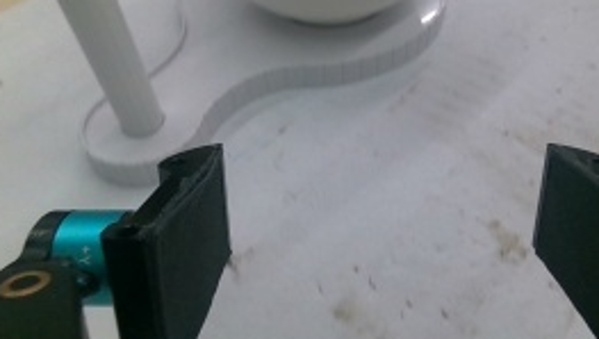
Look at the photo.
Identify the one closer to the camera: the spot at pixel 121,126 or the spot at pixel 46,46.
Looks like the spot at pixel 121,126.

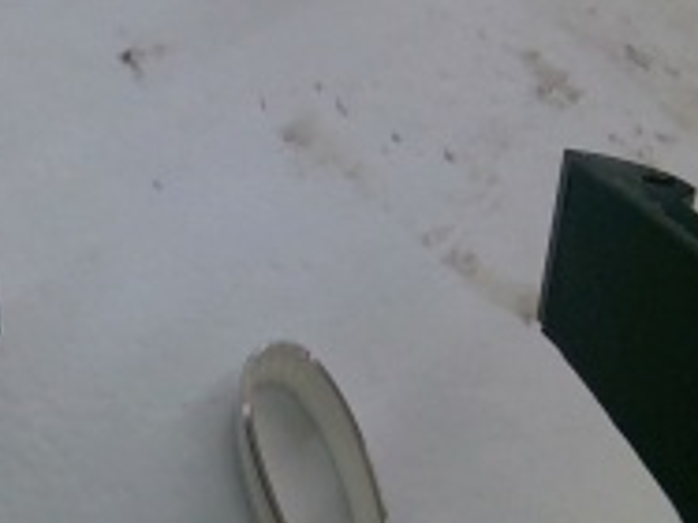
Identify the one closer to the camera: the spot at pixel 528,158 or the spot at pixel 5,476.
Looks like the spot at pixel 5,476.

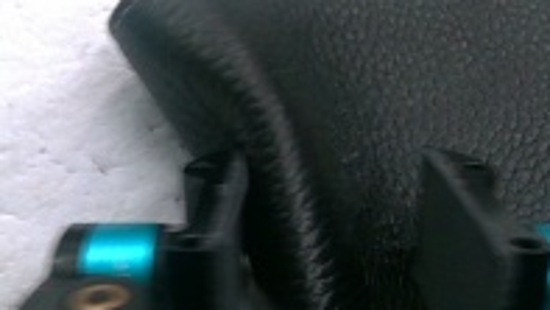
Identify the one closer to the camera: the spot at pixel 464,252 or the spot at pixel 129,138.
Looks like the spot at pixel 464,252.

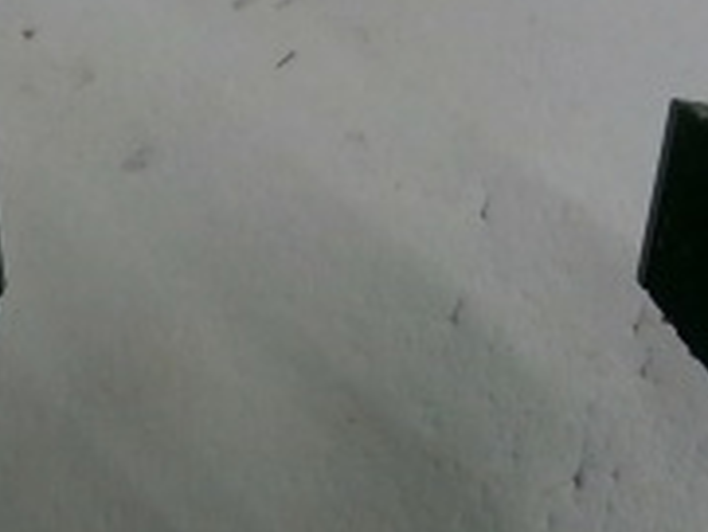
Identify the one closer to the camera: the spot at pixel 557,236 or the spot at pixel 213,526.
Looks like the spot at pixel 213,526.

